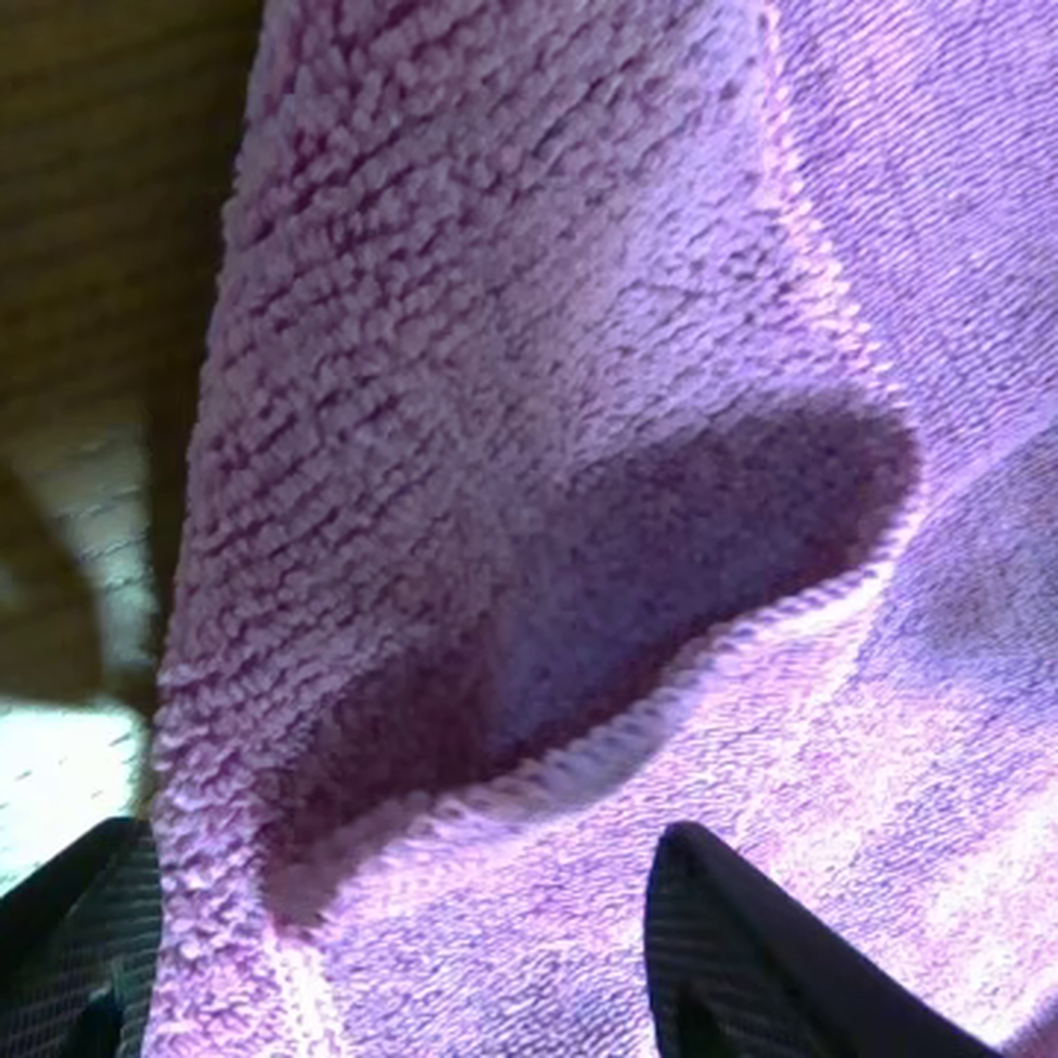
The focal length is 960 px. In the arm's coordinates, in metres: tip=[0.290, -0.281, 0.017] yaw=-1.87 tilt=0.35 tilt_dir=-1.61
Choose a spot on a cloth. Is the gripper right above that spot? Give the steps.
Cloth: pixel (756, 498)
Spot straight below the gripper: (378, 856)
Gap right in the picture ≈ 0.047 m
Gap up in the picture ≈ 0.031 m
Picture right, in the arm's axes = (cos(yaw), sin(yaw)) = (cos(-1.87), sin(-1.87)) = (-0.295, -0.956)
Picture up, in the arm's axes = (-sin(yaw), cos(yaw)) = (0.956, -0.295)
Move = gap right · picture right + gap up · picture up = 0.047 · (-0.295, -0.956) + 0.031 · (0.956, -0.295) = (0.016, -0.054) m
Goal = tip + move = (0.290, -0.281) + (0.016, -0.054) = (0.306, -0.335) m
Distance to move = √(0.016² + (-0.054)²) = 0.056 m
Lined up (within 0.02 m)? 0.056 ≥ 0.02, so no
